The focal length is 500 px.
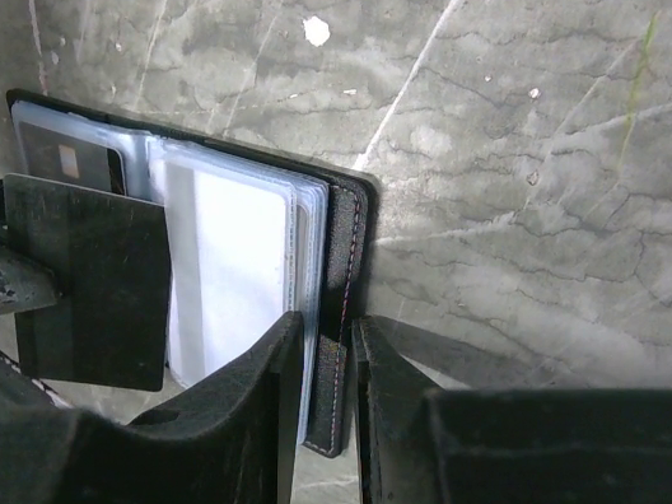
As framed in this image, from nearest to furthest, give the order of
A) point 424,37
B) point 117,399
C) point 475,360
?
point 424,37 → point 475,360 → point 117,399

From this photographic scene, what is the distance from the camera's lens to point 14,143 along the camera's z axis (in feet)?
0.708

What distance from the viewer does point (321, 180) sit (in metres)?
0.137

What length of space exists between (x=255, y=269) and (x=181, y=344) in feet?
0.188

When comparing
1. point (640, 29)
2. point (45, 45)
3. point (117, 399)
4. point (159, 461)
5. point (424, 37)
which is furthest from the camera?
point (117, 399)

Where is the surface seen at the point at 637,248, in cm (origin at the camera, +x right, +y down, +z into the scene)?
(6.4, -0.1, 10.5)

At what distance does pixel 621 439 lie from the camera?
0.032 metres

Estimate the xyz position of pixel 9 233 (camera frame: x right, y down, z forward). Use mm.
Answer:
(-109, -6, 168)

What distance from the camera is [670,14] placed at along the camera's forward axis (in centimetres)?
8.9

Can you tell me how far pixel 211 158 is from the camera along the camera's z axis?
149 mm

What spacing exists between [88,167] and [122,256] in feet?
0.112

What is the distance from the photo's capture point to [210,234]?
0.157 metres

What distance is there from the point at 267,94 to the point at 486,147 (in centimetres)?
6.2

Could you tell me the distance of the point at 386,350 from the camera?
0.109 metres

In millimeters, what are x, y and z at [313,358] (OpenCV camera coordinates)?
(-7, 33, 156)

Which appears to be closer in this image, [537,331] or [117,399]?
[537,331]

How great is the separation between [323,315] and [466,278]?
0.146 ft

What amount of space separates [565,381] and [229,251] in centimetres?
10.1

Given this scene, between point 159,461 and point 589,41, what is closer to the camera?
point 159,461

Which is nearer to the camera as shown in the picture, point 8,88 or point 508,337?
point 508,337

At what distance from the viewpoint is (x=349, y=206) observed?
13.4 cm

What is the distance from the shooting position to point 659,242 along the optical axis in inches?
4.02

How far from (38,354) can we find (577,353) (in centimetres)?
18.5
